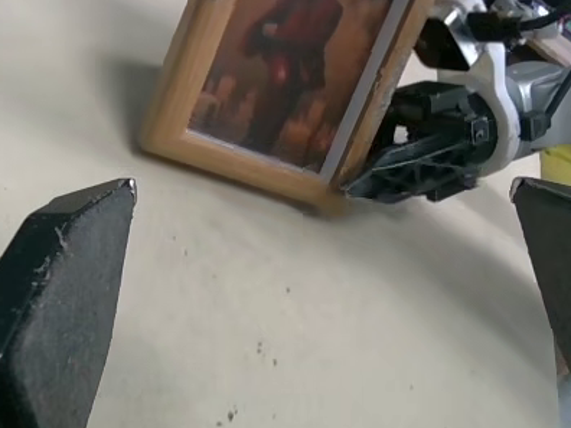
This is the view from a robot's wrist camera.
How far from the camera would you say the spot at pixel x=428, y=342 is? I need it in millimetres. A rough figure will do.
284 millimetres.
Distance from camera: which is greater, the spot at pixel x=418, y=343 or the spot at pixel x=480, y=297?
The spot at pixel x=480, y=297.
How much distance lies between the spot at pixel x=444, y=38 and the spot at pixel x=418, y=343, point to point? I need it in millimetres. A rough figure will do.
167 millimetres.
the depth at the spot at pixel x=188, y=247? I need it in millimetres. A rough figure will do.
242 millimetres.
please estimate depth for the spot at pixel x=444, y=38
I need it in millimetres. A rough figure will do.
314 millimetres.
